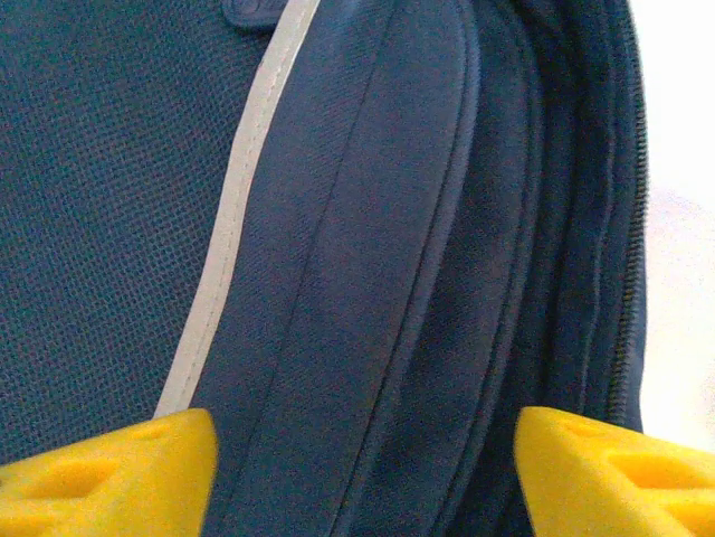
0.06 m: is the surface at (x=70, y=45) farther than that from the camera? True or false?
true
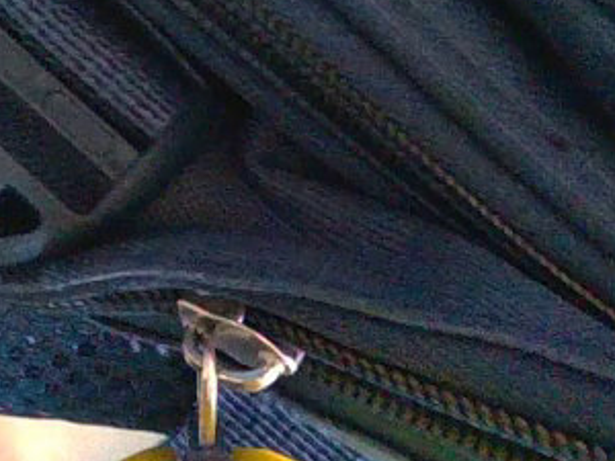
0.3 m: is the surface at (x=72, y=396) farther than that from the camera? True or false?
false
